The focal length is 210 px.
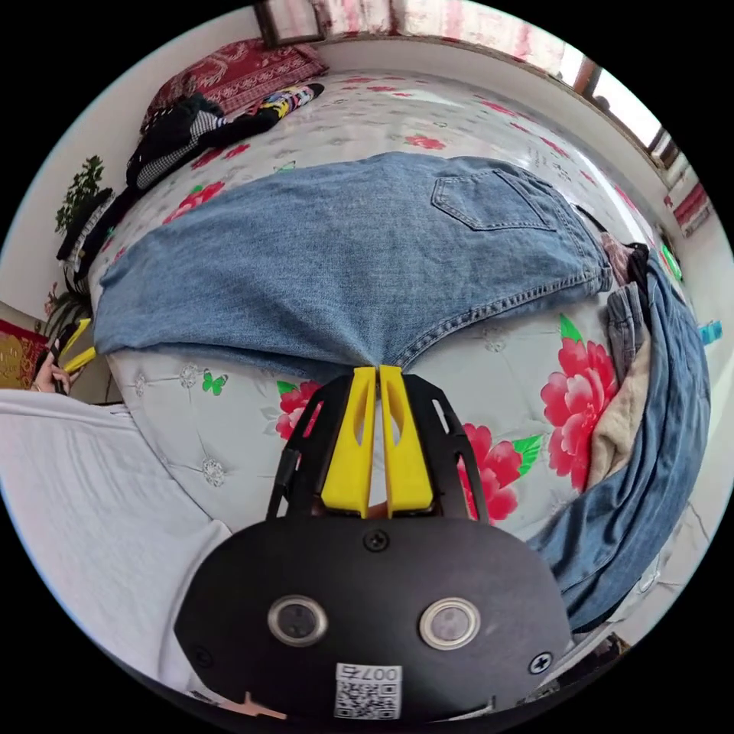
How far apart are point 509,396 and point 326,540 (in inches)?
9.48

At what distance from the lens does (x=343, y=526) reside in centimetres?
4.8

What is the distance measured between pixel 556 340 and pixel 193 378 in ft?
1.585

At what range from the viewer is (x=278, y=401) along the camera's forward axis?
21.9cm

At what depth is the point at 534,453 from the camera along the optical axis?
0.661ft

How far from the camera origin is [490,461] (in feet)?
0.667

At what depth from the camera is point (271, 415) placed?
217 millimetres

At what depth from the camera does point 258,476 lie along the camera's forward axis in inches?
8.01

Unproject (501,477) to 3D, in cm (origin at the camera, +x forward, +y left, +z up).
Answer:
(20.0, -15.0, -11.5)

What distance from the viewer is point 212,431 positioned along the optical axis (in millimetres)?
214

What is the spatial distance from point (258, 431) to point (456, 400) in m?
0.216

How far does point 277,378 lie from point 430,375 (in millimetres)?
165

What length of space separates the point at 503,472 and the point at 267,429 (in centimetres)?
26.7

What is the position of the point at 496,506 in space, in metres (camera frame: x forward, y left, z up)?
(0.195, -0.147, -0.150)

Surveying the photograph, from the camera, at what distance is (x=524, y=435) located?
206 mm

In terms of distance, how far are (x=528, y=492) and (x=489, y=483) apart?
0.063 m

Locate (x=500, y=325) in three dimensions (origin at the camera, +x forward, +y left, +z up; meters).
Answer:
(0.226, -0.158, 0.060)

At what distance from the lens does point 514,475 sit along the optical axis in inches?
7.84
